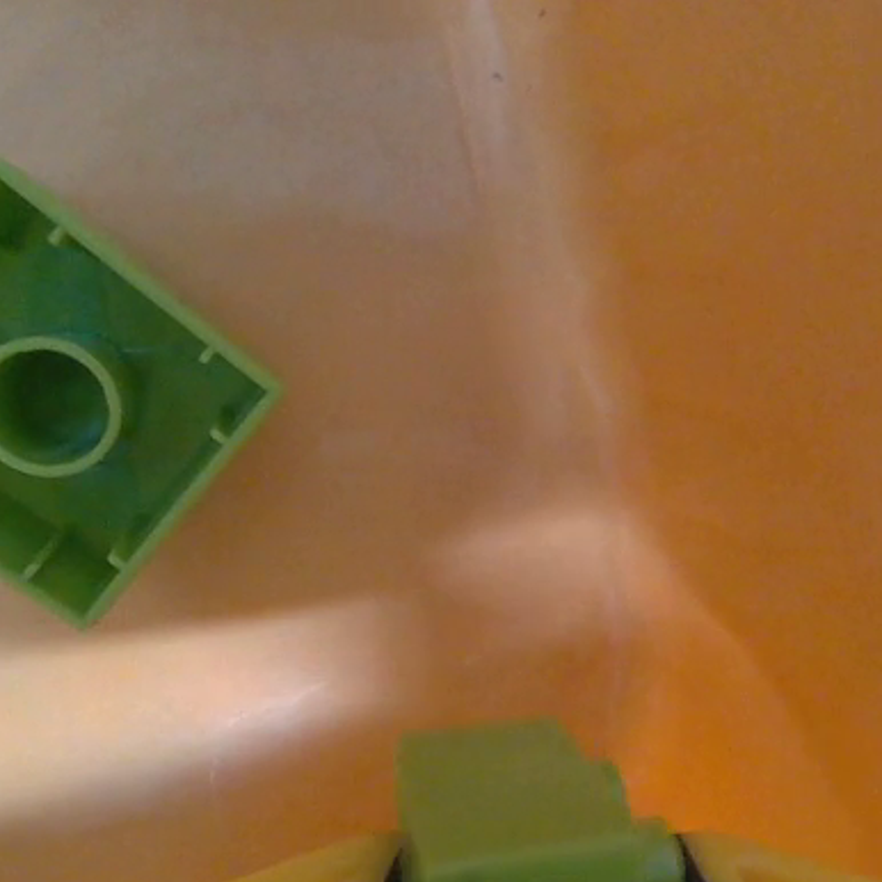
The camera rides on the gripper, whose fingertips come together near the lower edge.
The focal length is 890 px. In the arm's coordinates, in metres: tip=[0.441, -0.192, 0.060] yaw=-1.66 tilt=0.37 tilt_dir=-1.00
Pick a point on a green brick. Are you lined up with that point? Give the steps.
Green brick: at (515, 869)
Where the gripper would land: (545, 873)
Offset right in the picture ≈ -0.007 m
Offset up in the picture ≈ 0.012 m
Picture right, in the arm's axes = (cos(yaw), sin(yaw)) = (cos(-1.66), sin(-1.66)) = (-0.089, -0.996)
Picture up, in the arm's axes = (-sin(yaw), cos(yaw)) = (0.996, -0.089)
Move = offset right * picture right + offset up * picture up = -0.007 * (-0.089, -0.996) + 0.012 * (0.996, -0.089) = (0.013, 0.006) m
Goal = tip + move = (0.441, -0.192) + (0.013, 0.006) = (0.454, -0.186) m
Distance to move = sqrt(0.013^2 + 0.006^2) = 0.014 m
Lined up (within 0.02 m)? 0.014 < 0.02, so yes
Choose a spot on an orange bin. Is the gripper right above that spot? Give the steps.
Orange bin: at (819, 339)
Where the gripper would land: (545, 873)
Offset right in the picture ≈ 0.027 m
Offset up in the picture ≈ 0.055 m
Picture right, in the arm's axes = (cos(yaw), sin(yaw)) = (cos(-1.66), sin(-1.66)) = (-0.089, -0.996)
Picture up, in the arm's axes = (-sin(yaw), cos(yaw)) = (0.996, -0.089)
Move = offset right * picture right + offset up * picture up = 0.027 * (-0.089, -0.996) + 0.055 * (0.996, -0.089) = (0.052, -0.032) m
Goal = tip + move = (0.441, -0.192) + (0.052, -0.032) = (0.493, -0.224) m
Distance to move = sqrt(0.052^2 + (-0.032)^2) = 0.061 m
Lined up (within 0.02 m)? 0.061 >= 0.02, so no
